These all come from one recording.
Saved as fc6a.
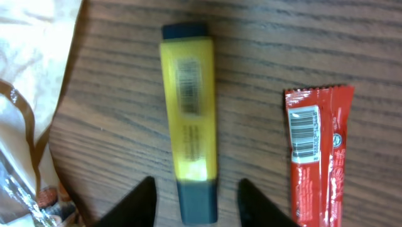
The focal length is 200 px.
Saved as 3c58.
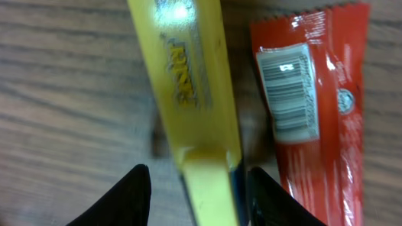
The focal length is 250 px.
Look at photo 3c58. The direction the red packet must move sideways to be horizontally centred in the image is left.
